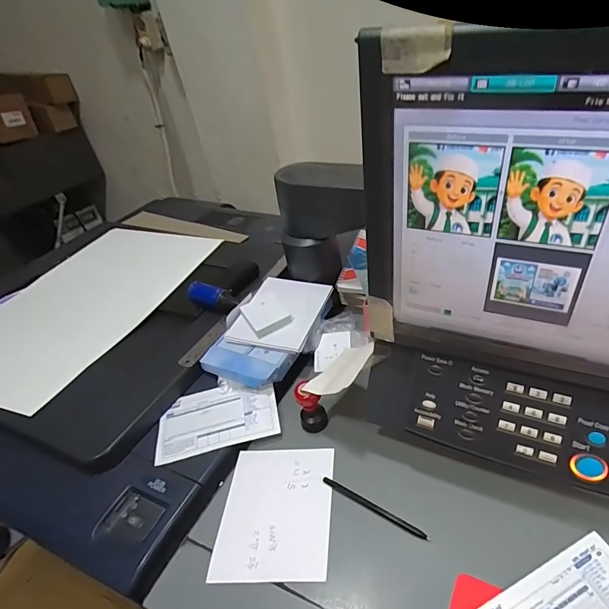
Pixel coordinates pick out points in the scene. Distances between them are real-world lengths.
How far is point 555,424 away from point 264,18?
1319 millimetres

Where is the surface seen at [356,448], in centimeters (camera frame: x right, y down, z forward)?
(7.3, 19.3, 51.0)

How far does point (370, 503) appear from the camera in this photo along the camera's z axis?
44.4 centimetres

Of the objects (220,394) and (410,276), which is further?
(220,394)

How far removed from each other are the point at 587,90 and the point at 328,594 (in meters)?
0.485

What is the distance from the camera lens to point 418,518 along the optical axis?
1.387 feet

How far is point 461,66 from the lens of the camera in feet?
0.845

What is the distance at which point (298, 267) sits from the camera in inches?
28.17

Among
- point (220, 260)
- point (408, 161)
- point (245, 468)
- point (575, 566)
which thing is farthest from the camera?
point (220, 260)

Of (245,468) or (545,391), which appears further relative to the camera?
(245,468)

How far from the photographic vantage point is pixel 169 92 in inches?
64.63

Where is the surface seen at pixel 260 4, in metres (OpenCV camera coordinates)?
(-0.115, -0.860, 1.176)

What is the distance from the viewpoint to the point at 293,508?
0.462 m

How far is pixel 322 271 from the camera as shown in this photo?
697 mm

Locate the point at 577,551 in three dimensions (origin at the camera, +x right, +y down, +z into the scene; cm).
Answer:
(28.5, 25.8, 36.3)

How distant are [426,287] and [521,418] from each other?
0.169 metres

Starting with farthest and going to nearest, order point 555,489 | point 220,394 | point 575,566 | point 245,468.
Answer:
1. point 220,394
2. point 245,468
3. point 555,489
4. point 575,566

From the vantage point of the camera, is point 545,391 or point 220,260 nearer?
point 545,391

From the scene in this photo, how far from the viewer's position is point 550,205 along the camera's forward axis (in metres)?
0.275

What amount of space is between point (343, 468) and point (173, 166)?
1547mm

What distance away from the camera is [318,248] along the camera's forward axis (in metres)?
0.687

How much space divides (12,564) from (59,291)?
1.245 meters

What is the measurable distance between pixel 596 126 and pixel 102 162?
230.7 centimetres
